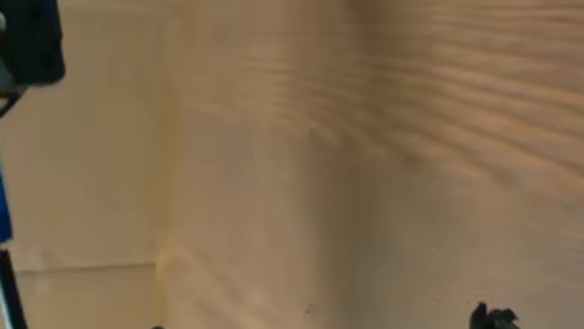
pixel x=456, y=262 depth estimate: 14.6 inches
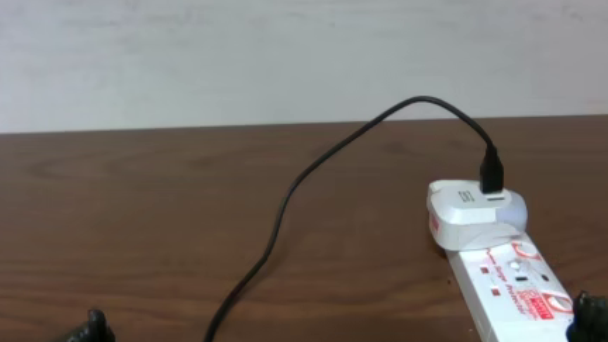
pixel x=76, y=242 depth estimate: 16.4 inches
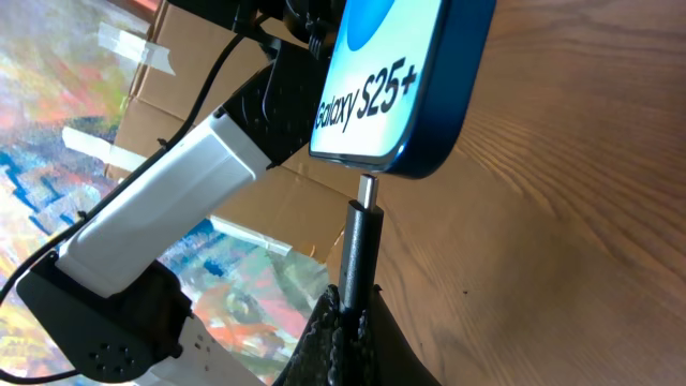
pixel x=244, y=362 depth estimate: 42.6 inches
